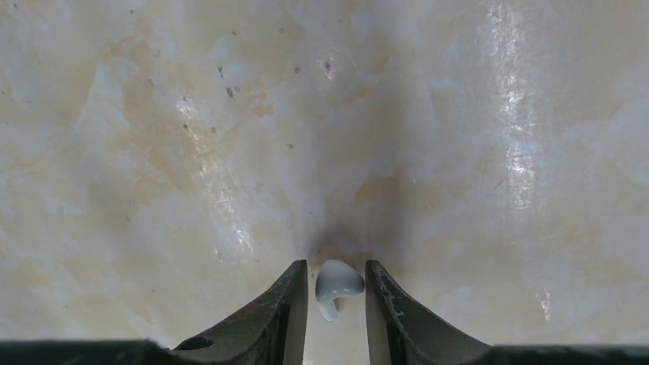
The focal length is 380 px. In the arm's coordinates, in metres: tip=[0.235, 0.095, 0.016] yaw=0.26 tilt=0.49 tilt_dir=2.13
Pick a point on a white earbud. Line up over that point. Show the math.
White earbud: pixel (340, 283)
Where the gripper would land: (336, 267)
Gap right in the image ≈ 0.002 m
Gap up in the image ≈ -0.006 m
Image right, in the arm's axes = (cos(yaw), sin(yaw)) = (cos(0.26), sin(0.26)) = (0.966, 0.257)
Image up, in the arm's axes = (-sin(yaw), cos(yaw)) = (-0.257, 0.966)
Move = gap right × image right + gap up × image up = 0.002 × (0.966, 0.257) + (-0.006) × (-0.257, 0.966) = (0.003, -0.005) m
New position = tip + move = (0.235, 0.095) + (0.003, -0.005) = (0.238, 0.090) m
Length of the move = √(0.003² + (-0.005)²) = 0.006 m
Lined up before moving (within 0.02 m)? 0.006 < 0.02, so yes
